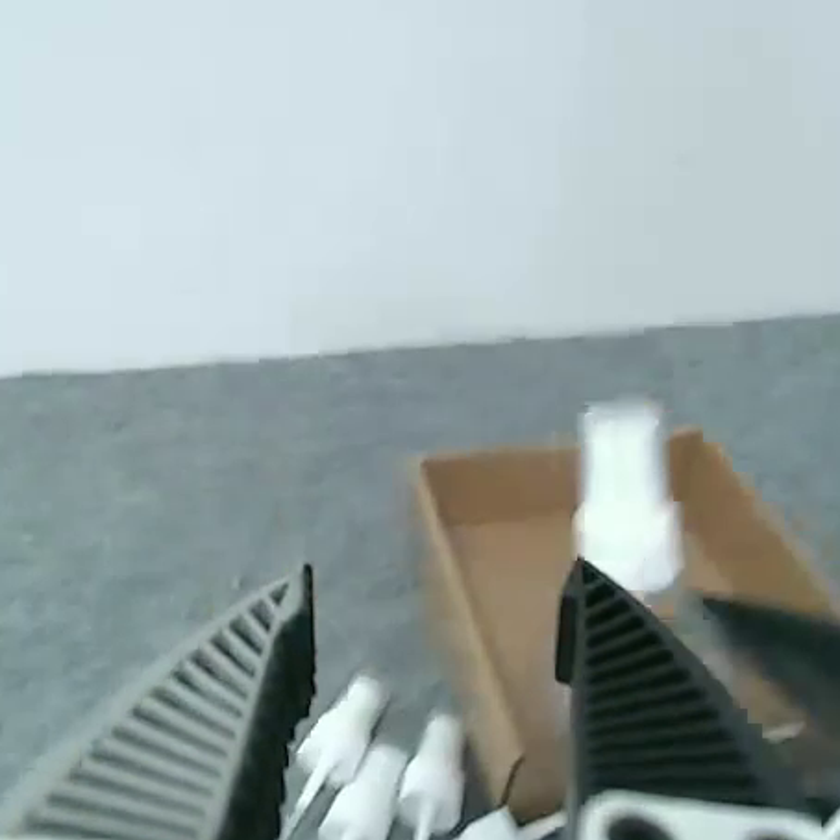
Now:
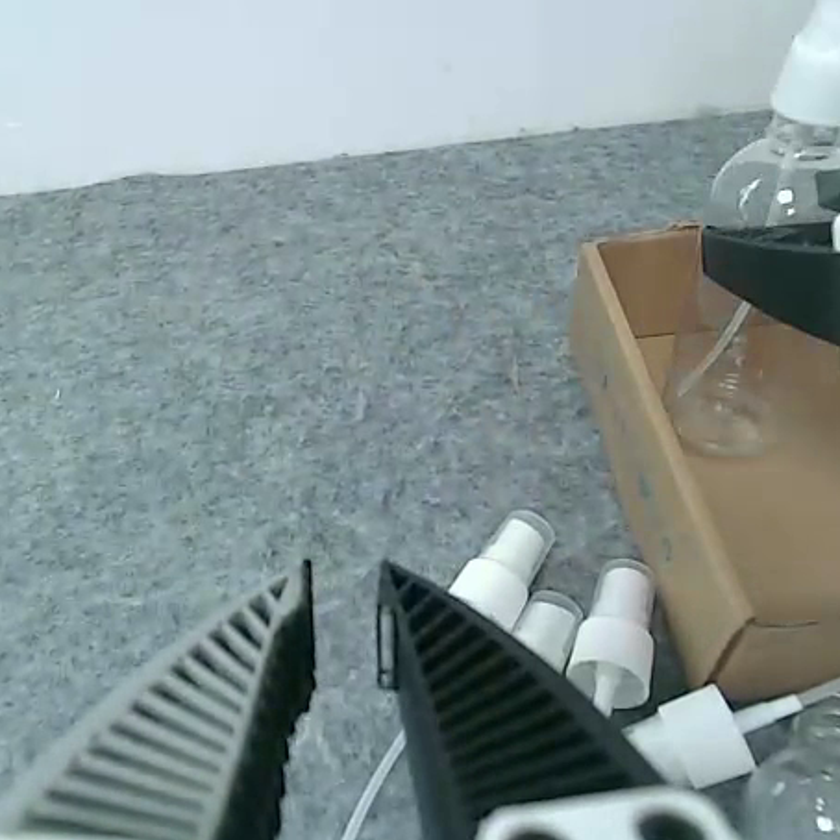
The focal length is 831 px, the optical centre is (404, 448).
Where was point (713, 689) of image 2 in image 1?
[505, 809]
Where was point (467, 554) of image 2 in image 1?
[321, 706]
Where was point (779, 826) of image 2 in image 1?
out of view
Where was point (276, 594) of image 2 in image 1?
on the gripper
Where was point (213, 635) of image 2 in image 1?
on the gripper
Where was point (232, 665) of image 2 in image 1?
on the gripper
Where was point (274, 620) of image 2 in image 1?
on the gripper
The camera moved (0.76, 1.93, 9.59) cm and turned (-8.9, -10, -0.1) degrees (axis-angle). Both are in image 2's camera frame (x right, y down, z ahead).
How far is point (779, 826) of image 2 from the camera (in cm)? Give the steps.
In image 1: out of view, so can't triangulate
Estimated depth ≈ 23.3 cm
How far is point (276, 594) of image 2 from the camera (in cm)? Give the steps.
In image 1: it moves with the camera, so can't triangulate
Estimated depth ≈ 11.8 cm
